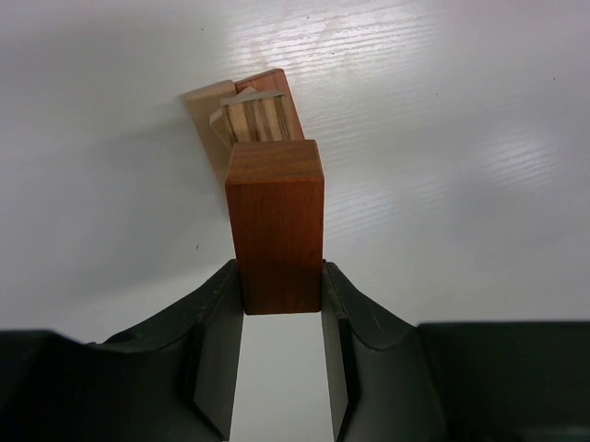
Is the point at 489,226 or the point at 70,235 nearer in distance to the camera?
the point at 70,235

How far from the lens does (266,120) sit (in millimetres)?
159

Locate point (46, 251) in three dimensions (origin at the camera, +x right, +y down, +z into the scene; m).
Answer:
(-0.165, 0.020, 0.234)

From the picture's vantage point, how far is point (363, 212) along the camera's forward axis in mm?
274

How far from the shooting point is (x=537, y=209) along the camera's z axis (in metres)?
0.311

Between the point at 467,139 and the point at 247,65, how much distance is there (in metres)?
0.169

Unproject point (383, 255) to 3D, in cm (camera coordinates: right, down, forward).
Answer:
(7.0, 2.8, 29.4)

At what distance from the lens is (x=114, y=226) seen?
0.237m

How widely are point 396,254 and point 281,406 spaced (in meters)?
0.181

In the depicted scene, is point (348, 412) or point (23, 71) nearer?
point (348, 412)

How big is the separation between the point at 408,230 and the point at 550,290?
0.187m

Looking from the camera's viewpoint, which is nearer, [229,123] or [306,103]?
[229,123]

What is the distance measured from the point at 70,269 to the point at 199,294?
0.615ft

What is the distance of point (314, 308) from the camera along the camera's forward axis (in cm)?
14.3

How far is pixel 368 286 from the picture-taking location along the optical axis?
30.2cm

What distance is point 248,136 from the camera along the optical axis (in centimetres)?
16.1

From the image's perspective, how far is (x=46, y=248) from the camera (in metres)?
0.233
